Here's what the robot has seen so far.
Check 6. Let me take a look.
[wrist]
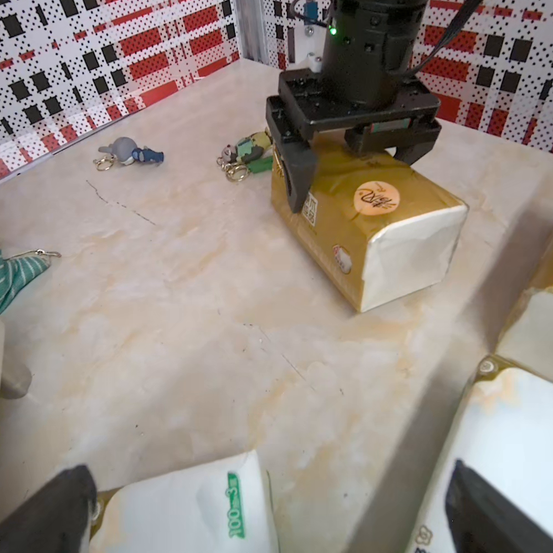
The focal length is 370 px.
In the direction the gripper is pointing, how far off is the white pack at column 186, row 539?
3.8cm

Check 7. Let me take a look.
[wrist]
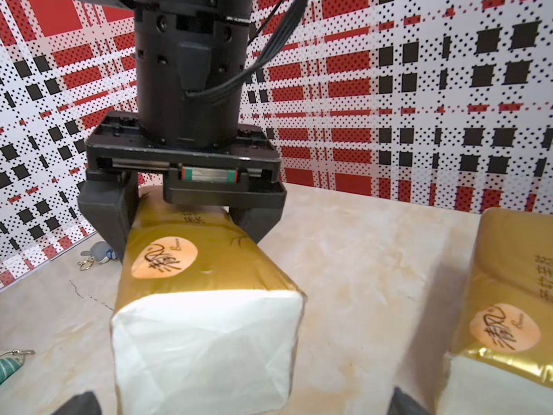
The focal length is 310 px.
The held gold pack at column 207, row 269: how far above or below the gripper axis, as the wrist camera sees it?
1.8cm up

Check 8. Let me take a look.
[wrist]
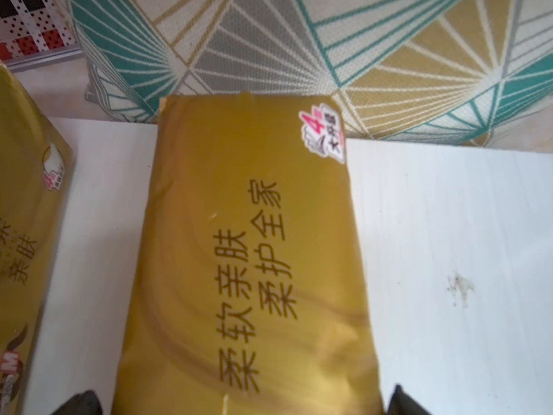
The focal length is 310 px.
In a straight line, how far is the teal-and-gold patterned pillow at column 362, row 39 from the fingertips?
14.5cm

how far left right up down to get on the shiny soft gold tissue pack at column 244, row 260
0.2cm right, 4.3cm up

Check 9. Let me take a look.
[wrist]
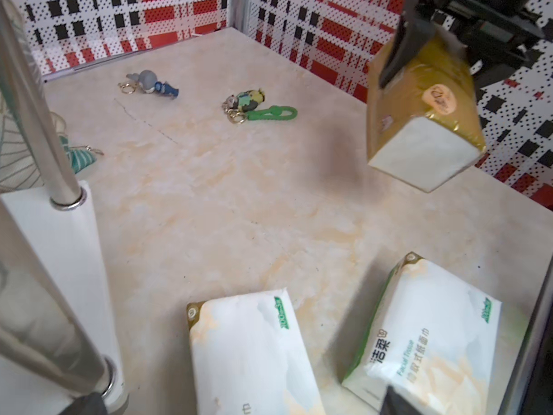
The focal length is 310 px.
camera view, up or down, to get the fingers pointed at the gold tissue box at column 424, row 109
Up

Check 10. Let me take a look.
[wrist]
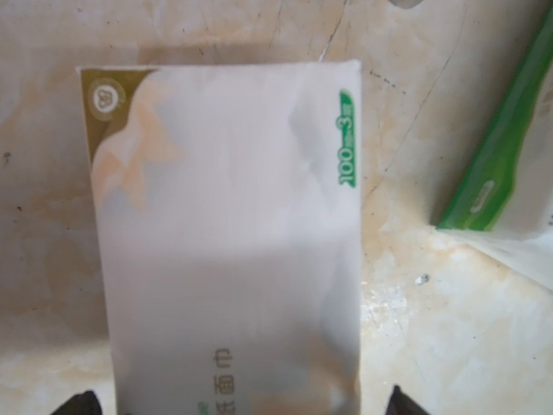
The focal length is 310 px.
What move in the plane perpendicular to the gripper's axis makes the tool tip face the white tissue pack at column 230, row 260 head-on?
0.2cm left, 4.0cm up

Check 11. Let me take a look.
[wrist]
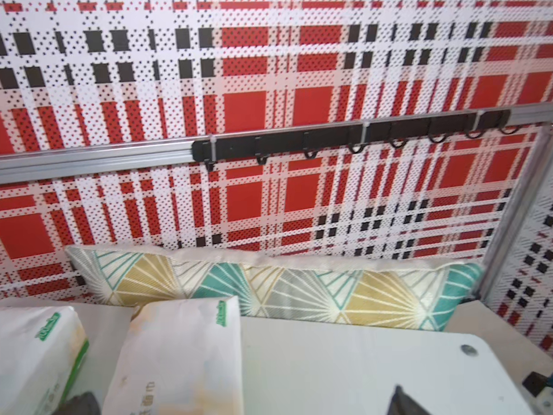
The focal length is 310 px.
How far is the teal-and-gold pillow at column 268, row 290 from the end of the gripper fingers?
23.2cm

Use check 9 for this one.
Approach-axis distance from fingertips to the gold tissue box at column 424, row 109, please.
22.3cm

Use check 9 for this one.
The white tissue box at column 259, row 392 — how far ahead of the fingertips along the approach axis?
7.9cm

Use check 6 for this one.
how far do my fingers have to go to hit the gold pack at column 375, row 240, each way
7.1cm right, 0.1cm up, 15.7cm forward

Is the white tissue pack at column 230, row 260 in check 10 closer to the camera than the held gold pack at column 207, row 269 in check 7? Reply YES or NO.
YES

